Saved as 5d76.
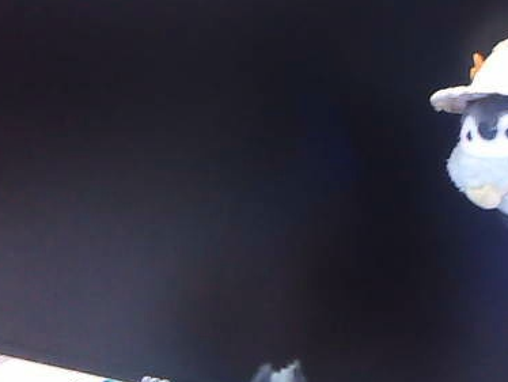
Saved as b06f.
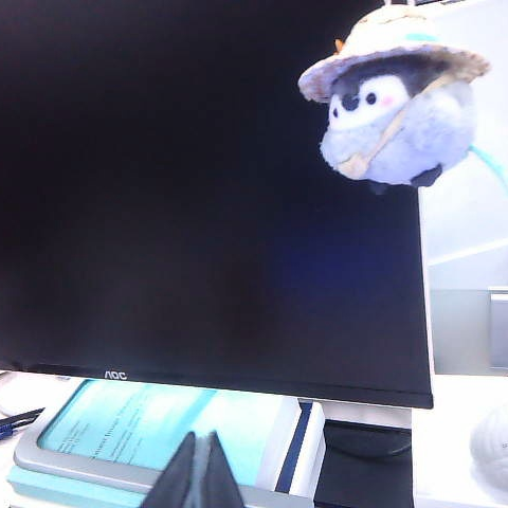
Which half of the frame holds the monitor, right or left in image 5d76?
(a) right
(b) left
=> b
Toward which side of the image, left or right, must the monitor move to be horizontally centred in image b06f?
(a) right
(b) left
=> a
